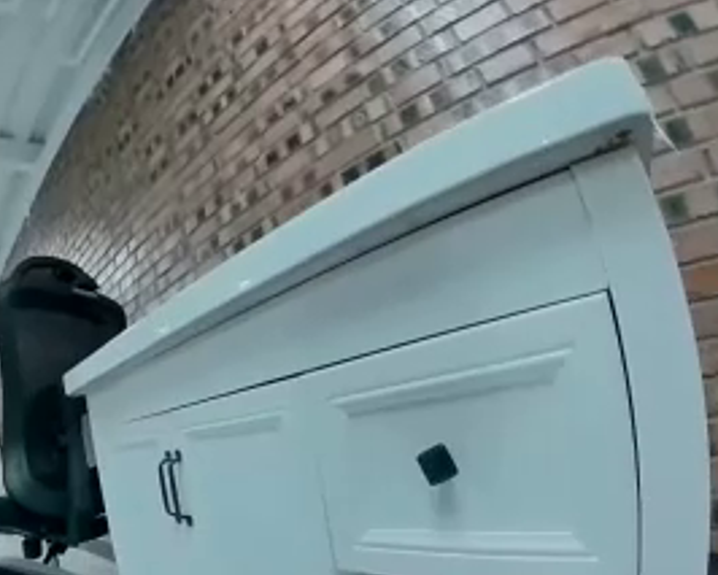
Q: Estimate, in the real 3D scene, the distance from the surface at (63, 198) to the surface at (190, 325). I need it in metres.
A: 2.19 meters.
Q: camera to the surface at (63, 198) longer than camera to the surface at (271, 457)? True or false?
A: True.
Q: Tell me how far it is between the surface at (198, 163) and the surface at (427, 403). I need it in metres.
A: 1.22 meters.
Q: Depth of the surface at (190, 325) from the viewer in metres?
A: 0.50 meters.
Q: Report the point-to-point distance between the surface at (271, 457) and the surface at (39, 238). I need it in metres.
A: 2.80 meters.
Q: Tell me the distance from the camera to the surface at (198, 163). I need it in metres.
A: 1.30 meters.
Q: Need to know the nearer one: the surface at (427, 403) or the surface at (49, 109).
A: The surface at (427, 403).
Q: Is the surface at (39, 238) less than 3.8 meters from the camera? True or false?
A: True.
